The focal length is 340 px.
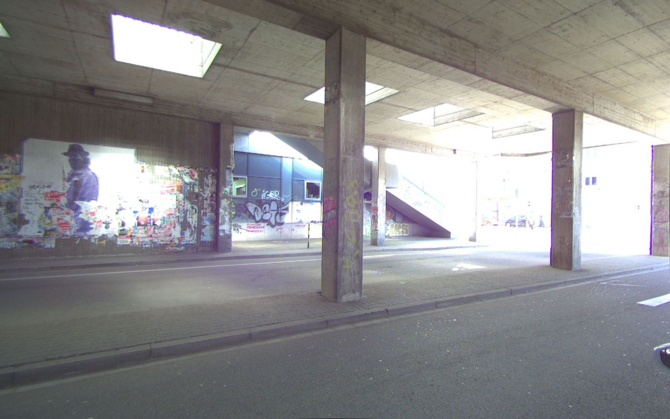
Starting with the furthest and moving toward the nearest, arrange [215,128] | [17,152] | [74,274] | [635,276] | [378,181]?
[378,181]
[215,128]
[17,152]
[635,276]
[74,274]

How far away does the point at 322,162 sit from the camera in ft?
18.2

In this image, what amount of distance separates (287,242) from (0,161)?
9534mm

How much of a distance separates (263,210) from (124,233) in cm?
674

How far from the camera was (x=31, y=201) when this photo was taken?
32.0 feet

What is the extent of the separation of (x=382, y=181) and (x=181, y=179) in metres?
8.60

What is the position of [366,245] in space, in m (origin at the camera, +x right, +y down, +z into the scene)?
(1.24, 1.39, 14.81)

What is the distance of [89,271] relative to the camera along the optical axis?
27.4ft

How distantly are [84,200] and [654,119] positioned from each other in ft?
62.3

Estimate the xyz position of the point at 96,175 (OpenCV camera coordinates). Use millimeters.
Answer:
(-7376, -1077, 10492)

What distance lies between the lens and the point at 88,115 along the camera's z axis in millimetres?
10364

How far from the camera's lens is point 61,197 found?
10.1 m

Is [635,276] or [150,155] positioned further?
[150,155]

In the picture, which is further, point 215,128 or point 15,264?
point 215,128

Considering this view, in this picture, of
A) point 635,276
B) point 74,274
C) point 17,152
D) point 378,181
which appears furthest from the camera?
point 378,181

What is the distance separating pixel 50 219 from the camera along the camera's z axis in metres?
9.96

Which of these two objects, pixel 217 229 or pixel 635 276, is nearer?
pixel 635 276

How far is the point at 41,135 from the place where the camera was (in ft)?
32.2

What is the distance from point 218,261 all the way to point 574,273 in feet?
31.1

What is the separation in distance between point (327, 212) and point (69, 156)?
929 cm

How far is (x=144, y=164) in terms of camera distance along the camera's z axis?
1115 cm

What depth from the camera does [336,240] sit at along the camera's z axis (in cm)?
524

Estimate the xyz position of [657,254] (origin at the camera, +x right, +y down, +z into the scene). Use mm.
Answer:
(11286, 1446, 12111)
